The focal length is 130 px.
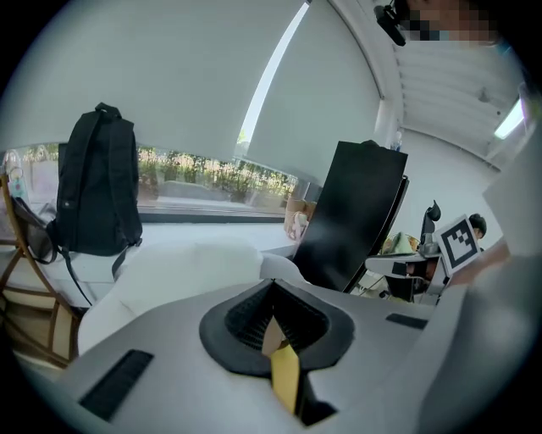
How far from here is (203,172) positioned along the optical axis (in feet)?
2.506

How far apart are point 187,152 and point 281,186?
869mm

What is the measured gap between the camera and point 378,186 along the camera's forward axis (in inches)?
18.62

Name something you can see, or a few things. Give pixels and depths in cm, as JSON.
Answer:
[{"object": "seat", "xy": [196, 264], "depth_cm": 32.7}]

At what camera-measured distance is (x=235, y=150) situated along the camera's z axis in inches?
23.72

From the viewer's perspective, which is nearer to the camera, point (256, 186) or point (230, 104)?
point (230, 104)

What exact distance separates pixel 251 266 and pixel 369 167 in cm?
67.8

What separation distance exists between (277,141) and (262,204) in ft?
2.006

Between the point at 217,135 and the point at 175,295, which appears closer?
the point at 175,295

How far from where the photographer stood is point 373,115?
1253mm

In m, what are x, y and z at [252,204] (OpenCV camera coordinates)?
(-0.166, -0.098, 1.098)

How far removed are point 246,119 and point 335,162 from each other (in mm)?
512

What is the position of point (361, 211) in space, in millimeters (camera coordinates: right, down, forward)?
(424, -21, 535)

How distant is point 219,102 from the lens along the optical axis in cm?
43.2

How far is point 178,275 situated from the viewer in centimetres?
28.2

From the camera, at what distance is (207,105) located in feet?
1.341

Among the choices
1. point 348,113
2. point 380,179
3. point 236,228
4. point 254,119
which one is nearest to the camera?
point 380,179

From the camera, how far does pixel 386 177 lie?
0.442 metres
